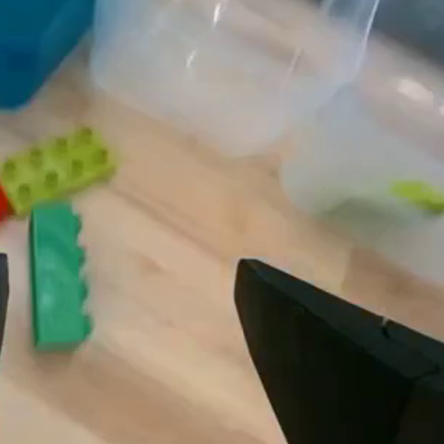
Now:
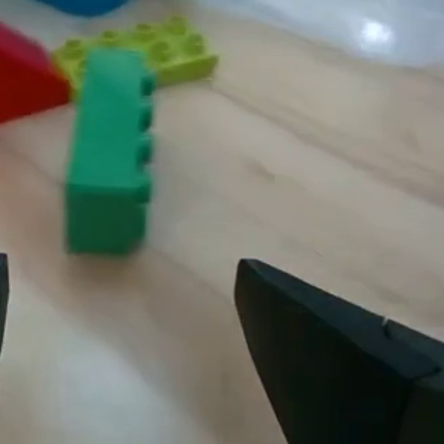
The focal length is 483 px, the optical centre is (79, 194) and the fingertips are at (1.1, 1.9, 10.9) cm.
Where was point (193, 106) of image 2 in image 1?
[98, 207]
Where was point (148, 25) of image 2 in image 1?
[65, 140]
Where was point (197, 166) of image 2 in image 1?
[110, 266]
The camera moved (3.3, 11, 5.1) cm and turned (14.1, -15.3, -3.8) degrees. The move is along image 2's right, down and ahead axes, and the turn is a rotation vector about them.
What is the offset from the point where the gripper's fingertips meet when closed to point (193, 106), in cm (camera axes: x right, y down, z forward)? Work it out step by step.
Match in image 1: (98, 207)
Lens distortion: small
Without the rotation = (98, 207) rotated by (-14.1, 15.3, 3.8) degrees = (231, 340)
Parallax in y = 340 - 106 = 234 px
Pixels from centre = 340 - 194 = 146 px
Depth = (focal length × move down - pixels from centre × move ahead) / parallax = (483 × 11 - 146 × 5.1) / 234 = (5313 - 744.6) / 234 = 4568.4 / 234 = 19.5 cm
Right of the camera = (x - centre x) × depth / focal length = (193 - 79) × 19.5 / 483 = 4.6 cm
Down from the camera = (y - centre y) × depth / focal length = (106 - 194) × 19.5 / 483 = -3.6 cm
Offset = (right, down, depth) - fingertips = (4.6, -3.6, 19.5) - (1.1, 1.9, 10.9) = (3.5, -5.5, 8.6) cm
Between the fingers? no
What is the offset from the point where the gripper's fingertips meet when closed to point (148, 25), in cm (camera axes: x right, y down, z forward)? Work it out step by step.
Match in image 1: (65, 140)
Lens distortion: small
Without the rotation = (65, 140) rotated by (-14.1, 15.3, 3.8) degrees = (197, 264)
Parallax in y = 264 - 25 = 239 px
Pixels from centre = 264 - 194 = 70 px
Depth = (focal length × move down - pixels from centre × move ahead) / parallax = (483 × 11 - 70 × 5.1) / 239 = (5313 - 357) / 239 = 4956 / 239 = 20.7 cm
Right of the camera = (x - centre x) × depth / focal length = (148 - 79) × 20.7 / 483 = 3.0 cm
Down from the camera = (y - centre y) × depth / focal length = (25 - 194) × 20.7 / 483 = -7.2 cm
Offset = (right, down, depth) - fingertips = (3.0, -7.2, 20.7) - (1.1, 1.9, 10.9) = (1.9, -9.1, 9.8) cm
Between the fingers? no
